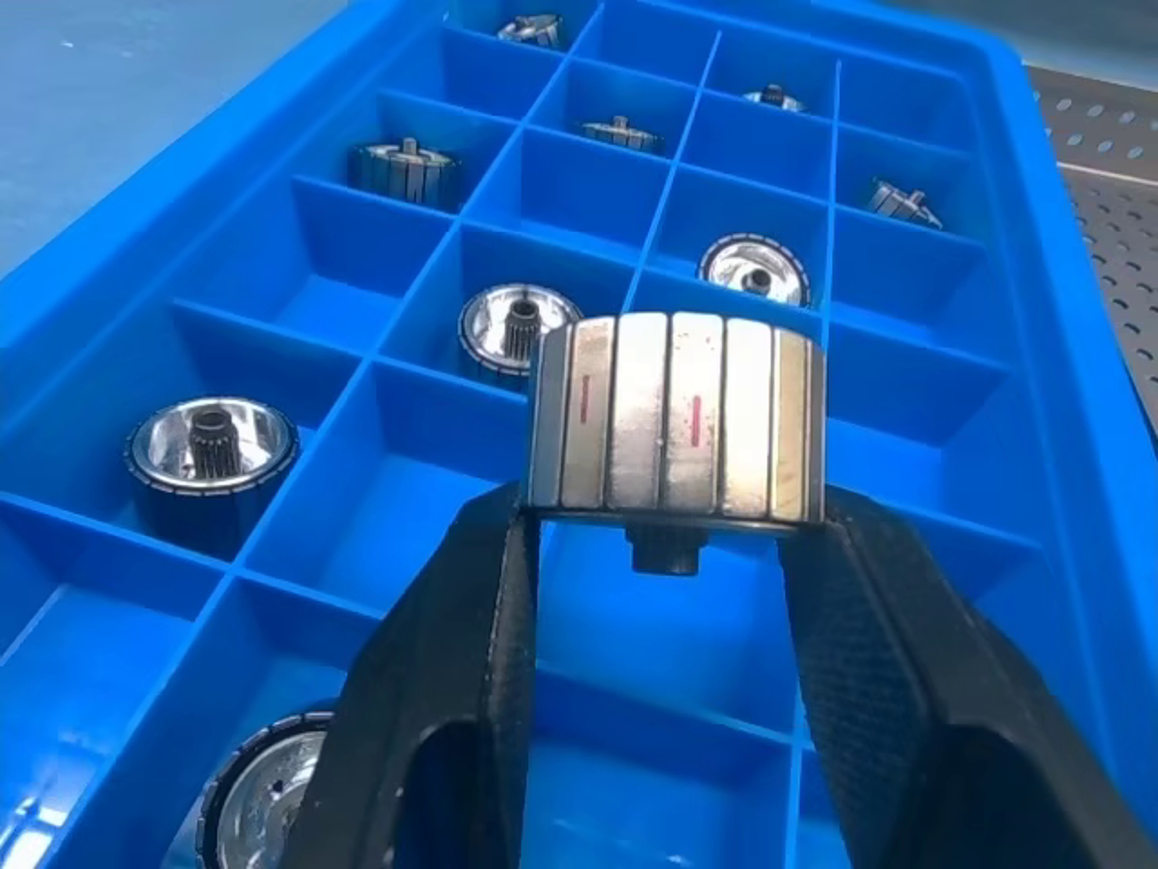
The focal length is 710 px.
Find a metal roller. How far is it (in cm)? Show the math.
Pixel: (677, 424)
Edge pixels: (533, 441), (822, 446)
Apparent span = sqrt((822 - 533)**2 + (446 - 441)**2) = 289 px
Physical span ~ 3.5 cm
Distance = focal length * physical span / apparent span = 710 * 3.5 / 289 = 8.6 cm
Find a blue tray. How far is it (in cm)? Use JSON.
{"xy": [105, 725], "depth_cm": 13.1}
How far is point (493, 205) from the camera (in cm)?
20.9
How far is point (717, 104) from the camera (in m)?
0.245
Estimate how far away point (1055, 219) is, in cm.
19.9
